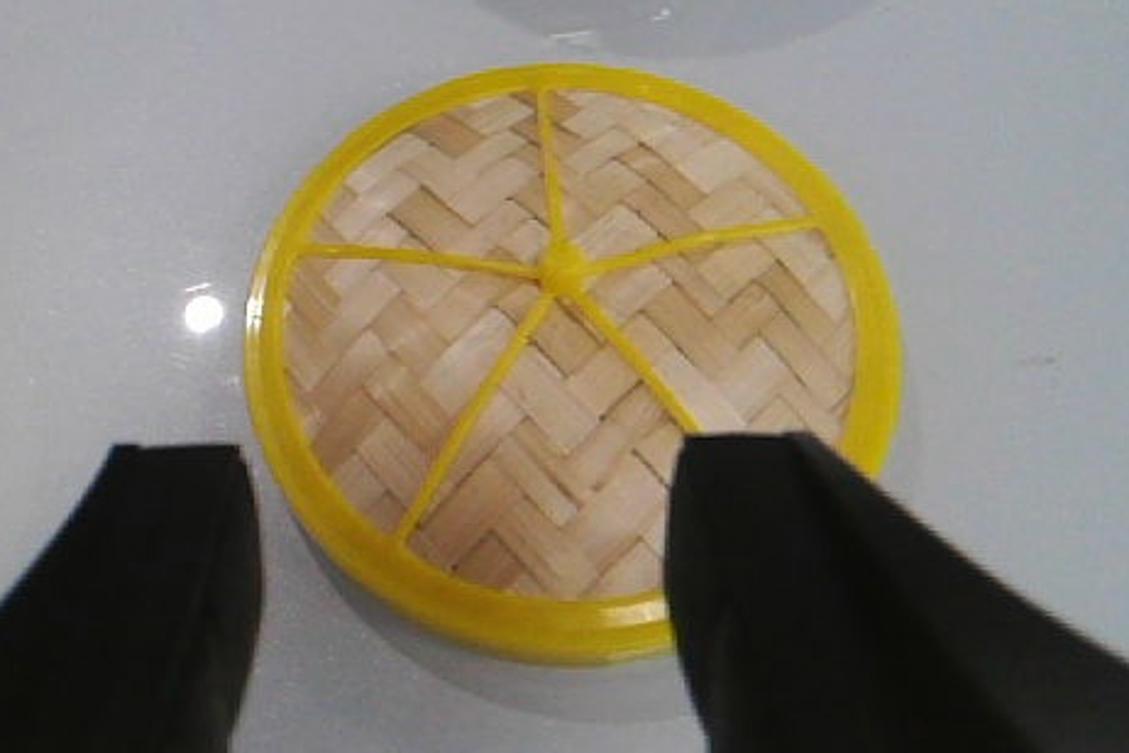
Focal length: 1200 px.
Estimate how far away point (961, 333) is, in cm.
41.8
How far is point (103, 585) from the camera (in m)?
0.082
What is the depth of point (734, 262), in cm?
40.5
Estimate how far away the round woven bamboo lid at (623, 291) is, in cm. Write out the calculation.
Physical span ≈ 21.7 cm
Opposite edges: (325, 548), (790, 149)
Apparent span = √((790 - 325)² + (548 - 149)²) = 613 px
Depth = focal length · physical span / apparent span = 1200 · 21.7 / 613 = 42.5 cm
